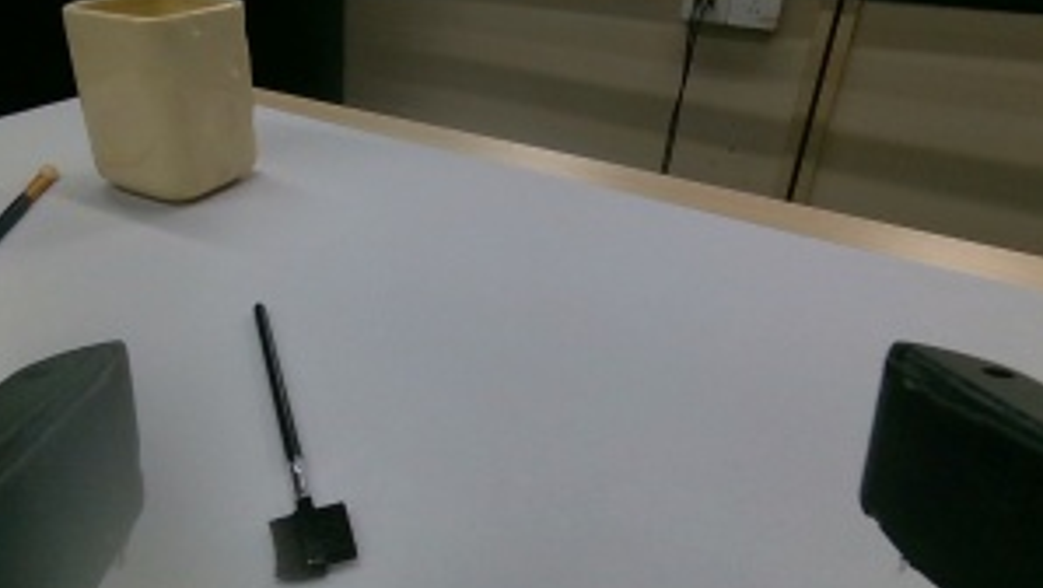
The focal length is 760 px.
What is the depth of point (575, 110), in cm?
161.0
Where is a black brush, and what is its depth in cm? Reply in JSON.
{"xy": [313, 533], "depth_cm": 23.9}
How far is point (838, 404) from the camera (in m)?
0.301
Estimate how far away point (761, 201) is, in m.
0.529
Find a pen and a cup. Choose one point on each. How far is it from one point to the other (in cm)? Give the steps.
Pen: at (43, 176), depth: about 49.2 cm
Cup: at (159, 43), depth: about 41.2 cm
Offset in the image plane: about 11.9 cm
Depth offset = 49.2 - 41.2 = 8.0 cm
Distance = sqrt(offset in the image plane^2 + depth offset^2) = sqrt(11.9^2 + 8.0^2) = 14.3 cm
